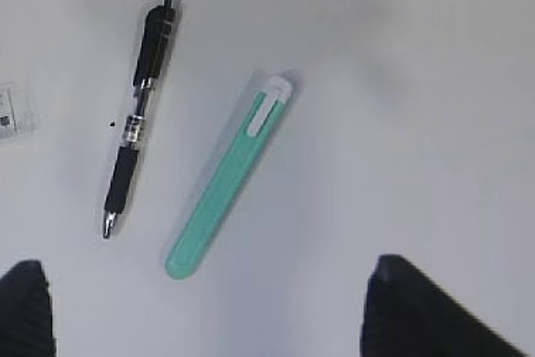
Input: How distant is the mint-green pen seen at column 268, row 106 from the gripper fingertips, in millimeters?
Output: Around 265 millimetres.
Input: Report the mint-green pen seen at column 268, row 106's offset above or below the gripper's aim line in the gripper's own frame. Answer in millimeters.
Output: Down 71 millimetres.
